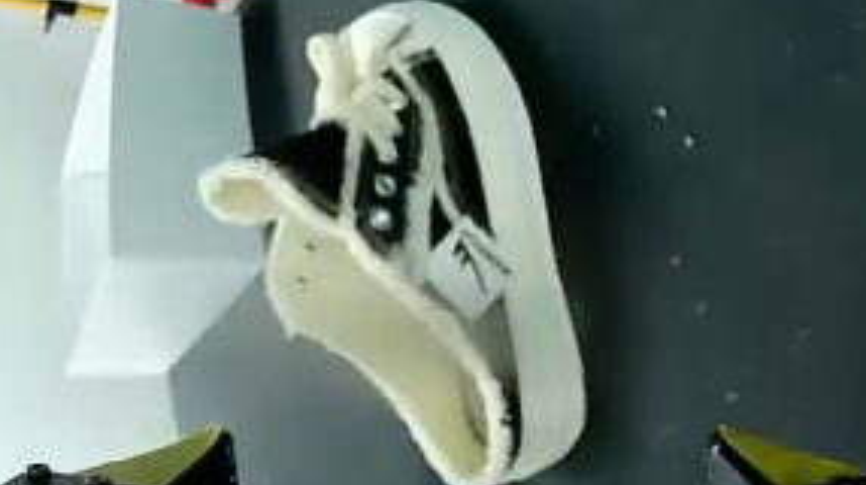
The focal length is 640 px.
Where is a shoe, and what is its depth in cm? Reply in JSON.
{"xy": [416, 231], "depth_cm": 26.5}
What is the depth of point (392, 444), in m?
0.388
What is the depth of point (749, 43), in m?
0.232
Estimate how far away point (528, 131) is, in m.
0.305
